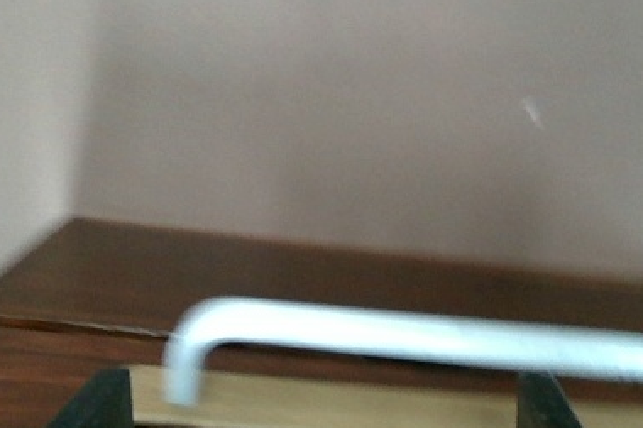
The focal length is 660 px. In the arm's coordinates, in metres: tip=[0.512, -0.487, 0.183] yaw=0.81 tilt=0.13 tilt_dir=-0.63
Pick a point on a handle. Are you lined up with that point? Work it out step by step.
Handle: pixel (230, 320)
Going straight down, the gripper lands at: (329, 344)
Error right in the image ≈ -0.029 m
Error up in the image ≈ 0.007 m
Image right, in the arm's axes = (cos(yaw), sin(yaw)) = (cos(0.81), sin(0.81)) = (0.689, 0.724)
Image up, in the arm's axes = (-sin(yaw), cos(yaw)) = (-0.724, 0.689)
Move = error right × image right + error up × image up = -0.029 × (0.689, 0.724) + 0.007 × (-0.724, 0.689) = (-0.025, -0.016) m
Target = tip + move = (0.512, -0.487) + (-0.025, -0.016) = (0.487, -0.503) m
Distance to move = √((-0.025)² + (-0.016)²) = 0.030 m
Lined up (within 0.02 m)? 0.030 ≥ 0.02, so no
